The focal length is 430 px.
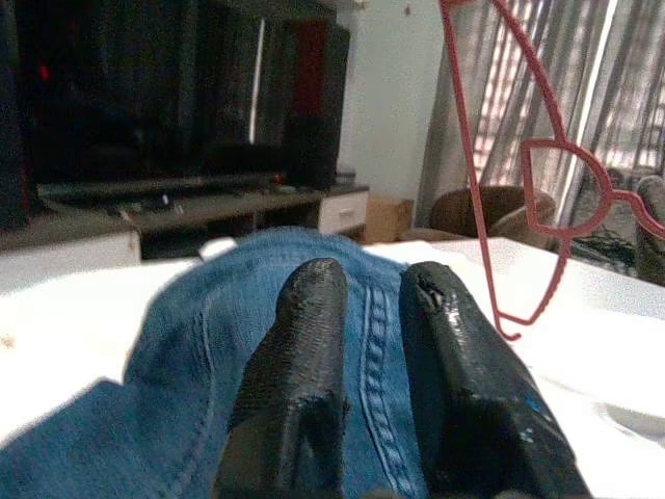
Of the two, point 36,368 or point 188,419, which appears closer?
point 188,419

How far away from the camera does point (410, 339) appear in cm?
8.2

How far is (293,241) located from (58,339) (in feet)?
0.814

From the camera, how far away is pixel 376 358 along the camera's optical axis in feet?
0.503

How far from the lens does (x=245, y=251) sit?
0.181 meters

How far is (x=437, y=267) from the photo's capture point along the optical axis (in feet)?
0.289

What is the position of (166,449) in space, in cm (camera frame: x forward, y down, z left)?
(14.9, 7.2, 6.1)

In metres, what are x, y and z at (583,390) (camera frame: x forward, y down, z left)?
(0.342, 0.116, -0.201)

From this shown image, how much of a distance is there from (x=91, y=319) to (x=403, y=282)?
0.370m

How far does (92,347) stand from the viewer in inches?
12.48

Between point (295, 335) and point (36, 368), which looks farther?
point (36, 368)

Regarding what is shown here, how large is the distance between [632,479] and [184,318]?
10.42 inches

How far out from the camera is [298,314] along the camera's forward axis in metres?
0.072

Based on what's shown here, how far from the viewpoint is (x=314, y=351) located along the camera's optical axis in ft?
0.213

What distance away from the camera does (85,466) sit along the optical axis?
5.42 inches

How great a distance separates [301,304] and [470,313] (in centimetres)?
2.9

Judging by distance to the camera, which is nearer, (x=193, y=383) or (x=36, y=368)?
(x=193, y=383)
